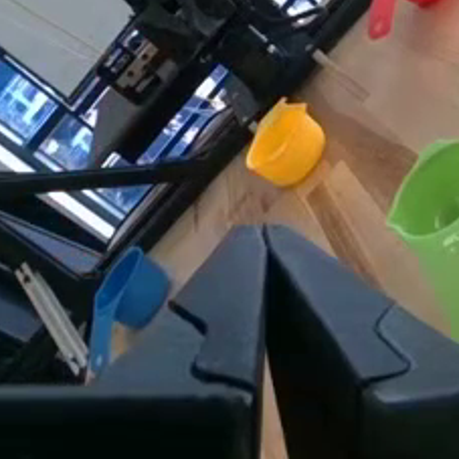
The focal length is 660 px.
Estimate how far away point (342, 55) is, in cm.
70.4
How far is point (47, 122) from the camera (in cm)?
340.5
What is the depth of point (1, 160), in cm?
339.6
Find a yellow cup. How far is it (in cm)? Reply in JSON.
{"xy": [284, 154], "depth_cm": 57.8}
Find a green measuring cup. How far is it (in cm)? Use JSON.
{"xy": [441, 197], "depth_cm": 37.5}
